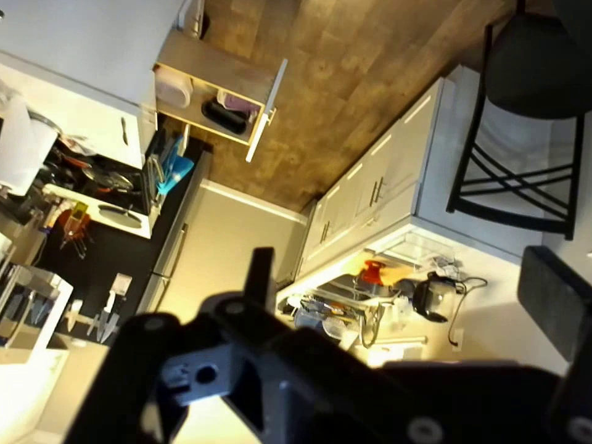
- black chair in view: 1
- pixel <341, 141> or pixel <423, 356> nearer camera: pixel <423, 356>
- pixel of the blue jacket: blue jacket not visible
